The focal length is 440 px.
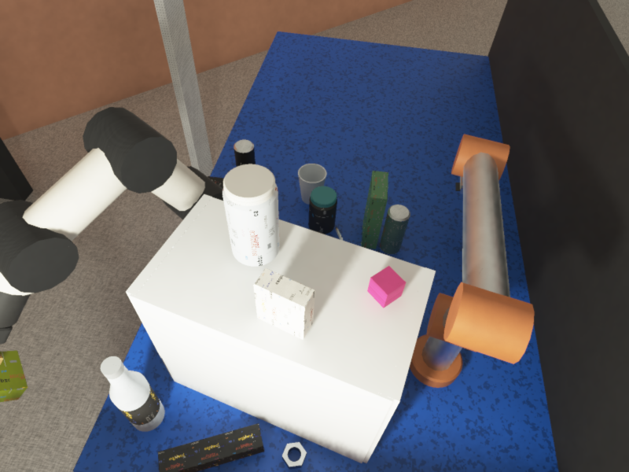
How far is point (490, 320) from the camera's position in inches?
21.49

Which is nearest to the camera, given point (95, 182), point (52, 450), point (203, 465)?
point (95, 182)

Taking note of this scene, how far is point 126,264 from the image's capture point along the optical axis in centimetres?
210.1

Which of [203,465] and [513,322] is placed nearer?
[513,322]

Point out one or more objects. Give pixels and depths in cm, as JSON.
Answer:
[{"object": "bottle", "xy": [133, 395], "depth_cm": 72.5}, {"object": "jar", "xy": [252, 214], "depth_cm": 59.3}, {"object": "box", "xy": [285, 303], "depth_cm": 56.3}, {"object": "can", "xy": [395, 229], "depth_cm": 104.7}]

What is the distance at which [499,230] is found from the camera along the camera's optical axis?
2.249 feet

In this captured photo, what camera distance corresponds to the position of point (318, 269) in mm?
691

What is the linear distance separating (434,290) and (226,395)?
0.533 meters

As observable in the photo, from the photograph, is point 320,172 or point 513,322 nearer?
point 513,322

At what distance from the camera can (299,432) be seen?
2.692ft

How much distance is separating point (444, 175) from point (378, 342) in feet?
2.732

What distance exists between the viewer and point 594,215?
0.831 m

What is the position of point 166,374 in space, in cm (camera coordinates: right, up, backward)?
(-30.2, -28.3, -90.5)

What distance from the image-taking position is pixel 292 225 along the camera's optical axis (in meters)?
0.747

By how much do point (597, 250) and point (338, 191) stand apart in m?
0.657

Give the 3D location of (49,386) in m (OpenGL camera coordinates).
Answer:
(-1.028, -0.583, -1.723)

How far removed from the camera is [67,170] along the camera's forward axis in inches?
98.14
